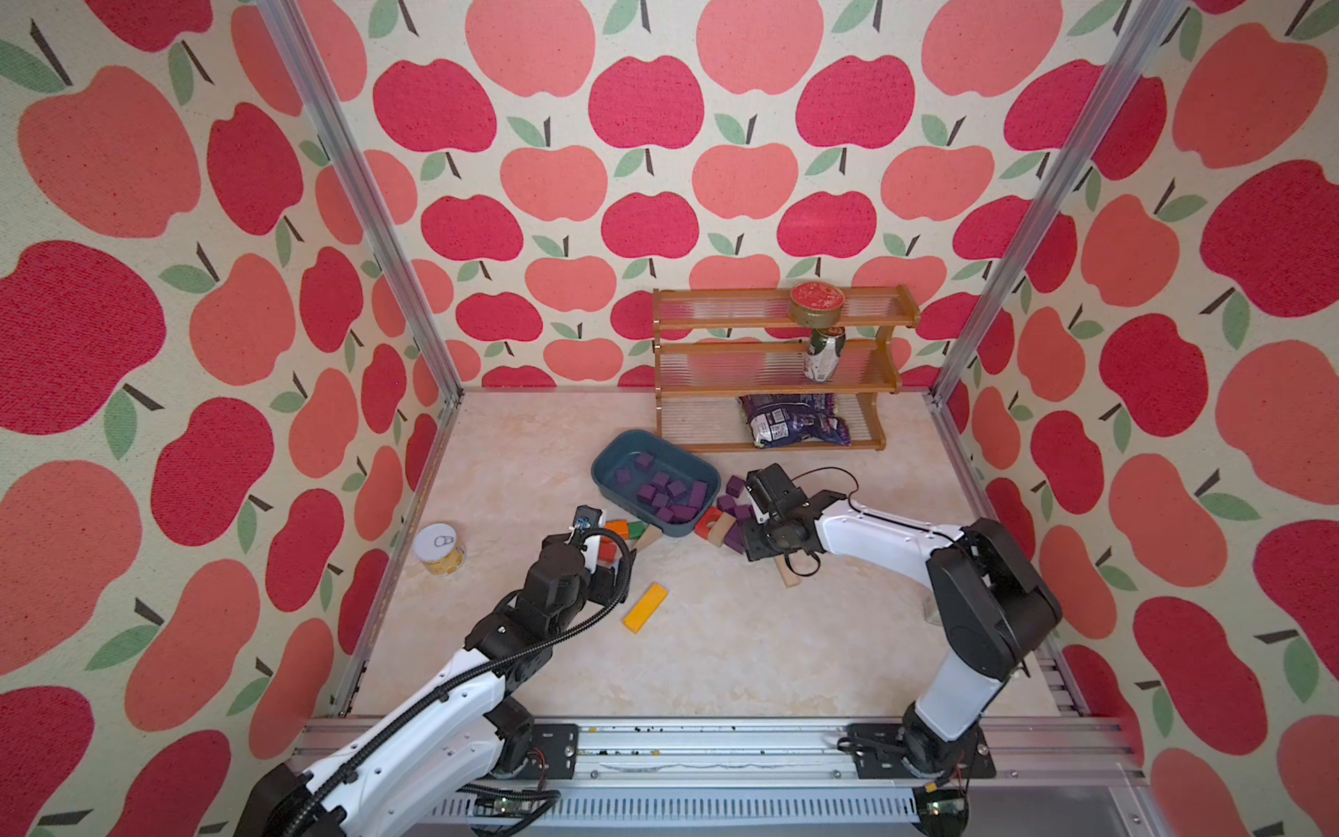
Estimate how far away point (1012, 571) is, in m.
0.495
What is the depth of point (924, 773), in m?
0.728
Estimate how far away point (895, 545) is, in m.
0.560
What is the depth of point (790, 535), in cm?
70.2
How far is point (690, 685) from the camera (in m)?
0.820
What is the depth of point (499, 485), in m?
1.068
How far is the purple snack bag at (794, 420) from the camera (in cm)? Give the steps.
Opposite edges: (746, 420), (843, 420)
Actual span ≈ 20.5 cm
Span in pixels = 843 - 746 = 97 px
Focal length ≈ 510 px
Depth = focal length · actual span / span in pixels = 510 · 20.5 / 97 = 107.8 cm
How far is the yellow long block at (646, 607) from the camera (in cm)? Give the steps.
Opposite edges: (626, 627), (666, 587)
Actual span ≈ 9.5 cm
Span in pixels = √((666 - 626)² + (627 - 587)²) = 57 px
Depth = focal length · actual span / span in pixels = 510 · 9.5 / 57 = 85.0 cm
